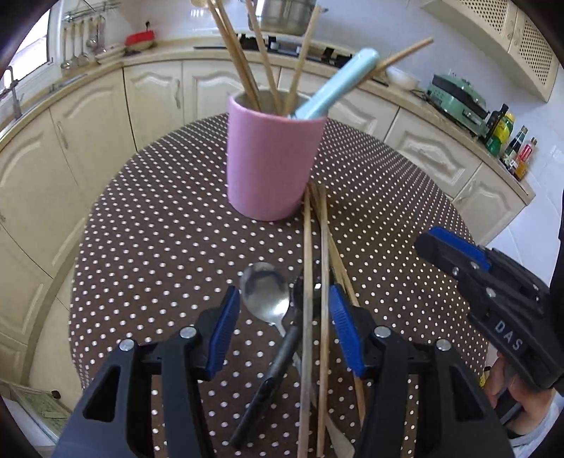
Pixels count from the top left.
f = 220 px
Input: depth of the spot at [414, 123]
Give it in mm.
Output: 555 millimeters
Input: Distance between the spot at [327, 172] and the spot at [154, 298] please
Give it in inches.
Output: 10.0 inches
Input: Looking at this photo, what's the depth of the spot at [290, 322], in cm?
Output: 16.0 centimeters
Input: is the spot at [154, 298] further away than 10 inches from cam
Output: no
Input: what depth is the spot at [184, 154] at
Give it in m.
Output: 0.256 meters
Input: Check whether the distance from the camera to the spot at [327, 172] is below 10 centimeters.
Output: no
